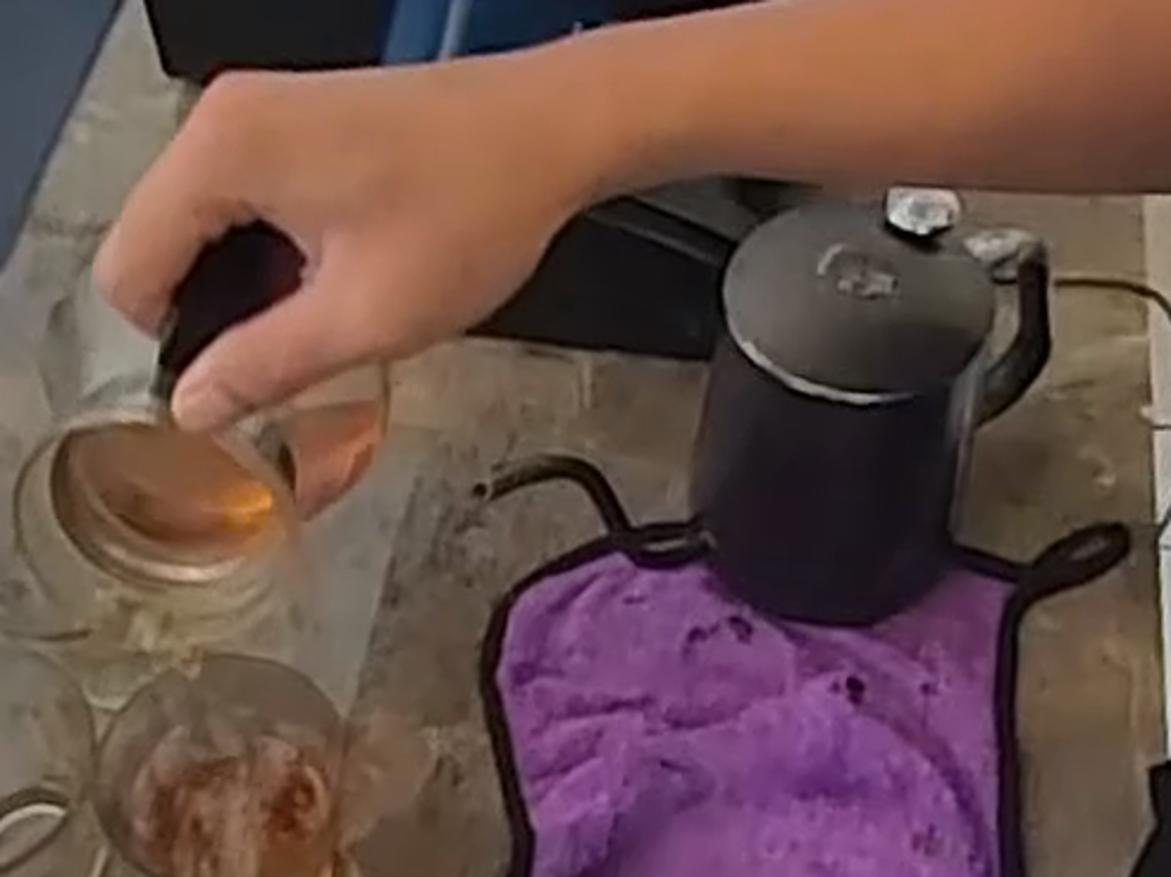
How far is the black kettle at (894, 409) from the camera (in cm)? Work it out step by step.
Endpoints: (870, 198), (870, 626)
Actual size ≈ 15.4 cm
Size in the image = 626 − 198 = 428 px
Focal length ≈ 1670 px
Distance = focal length × actual size ÷ size in the image = 1670 × 15.4 ÷ 428 = 60.1 cm
